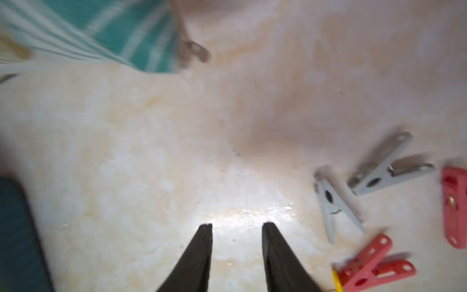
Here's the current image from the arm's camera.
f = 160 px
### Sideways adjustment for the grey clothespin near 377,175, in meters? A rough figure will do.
Best guess: 0.11 meters right.

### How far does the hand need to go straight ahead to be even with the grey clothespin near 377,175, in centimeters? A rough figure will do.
Approx. 5 centimeters.

